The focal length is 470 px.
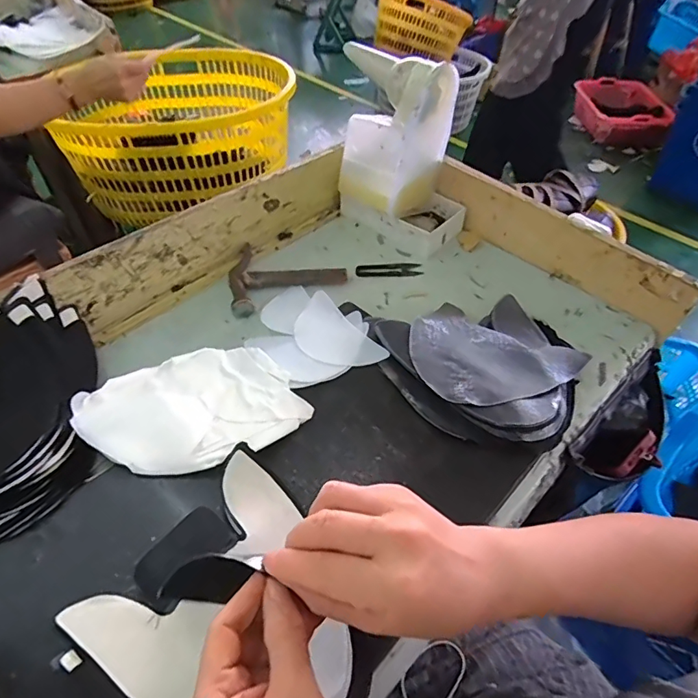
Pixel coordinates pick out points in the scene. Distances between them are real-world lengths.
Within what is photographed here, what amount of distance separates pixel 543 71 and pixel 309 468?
65.46 inches

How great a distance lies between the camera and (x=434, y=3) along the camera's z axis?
226.1 cm

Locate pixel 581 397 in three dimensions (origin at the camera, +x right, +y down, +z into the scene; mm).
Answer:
(275, 58, 561)

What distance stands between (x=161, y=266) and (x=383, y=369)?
1.123ft

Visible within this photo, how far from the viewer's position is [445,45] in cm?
241.8

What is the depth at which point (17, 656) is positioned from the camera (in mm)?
359

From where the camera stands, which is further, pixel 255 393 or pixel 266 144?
pixel 266 144

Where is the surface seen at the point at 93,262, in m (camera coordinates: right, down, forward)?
(-0.305, -0.104, 0.567)

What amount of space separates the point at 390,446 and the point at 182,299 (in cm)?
38.7

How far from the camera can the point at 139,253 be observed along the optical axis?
611mm

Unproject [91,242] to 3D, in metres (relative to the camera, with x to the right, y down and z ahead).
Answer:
(-1.053, -0.434, 1.943)

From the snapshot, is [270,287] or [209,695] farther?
[270,287]

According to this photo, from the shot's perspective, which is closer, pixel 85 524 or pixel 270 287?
pixel 85 524

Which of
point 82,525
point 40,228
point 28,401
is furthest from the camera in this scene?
point 40,228

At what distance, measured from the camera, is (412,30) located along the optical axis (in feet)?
7.592

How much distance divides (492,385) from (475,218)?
35.2 centimetres

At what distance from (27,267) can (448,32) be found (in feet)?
7.470

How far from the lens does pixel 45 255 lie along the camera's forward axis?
109.5 centimetres

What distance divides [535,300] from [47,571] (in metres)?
0.642

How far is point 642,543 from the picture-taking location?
0.306 metres

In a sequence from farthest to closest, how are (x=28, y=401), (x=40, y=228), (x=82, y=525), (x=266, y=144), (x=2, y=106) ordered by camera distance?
(x=266, y=144), (x=40, y=228), (x=2, y=106), (x=28, y=401), (x=82, y=525)

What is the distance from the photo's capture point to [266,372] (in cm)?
54.3

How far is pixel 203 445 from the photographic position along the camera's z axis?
475 millimetres
